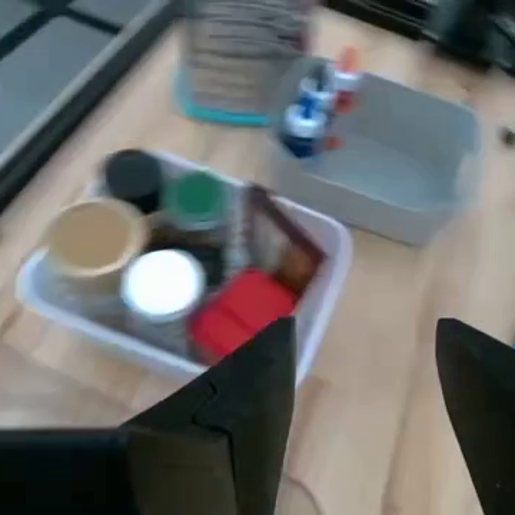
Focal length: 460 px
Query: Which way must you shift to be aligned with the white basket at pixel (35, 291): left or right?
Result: left
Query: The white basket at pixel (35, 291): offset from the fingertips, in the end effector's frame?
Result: 19.6 centimetres to the left, 6.2 centimetres down and 17.0 centimetres forward
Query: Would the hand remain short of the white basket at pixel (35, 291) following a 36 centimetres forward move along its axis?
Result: no
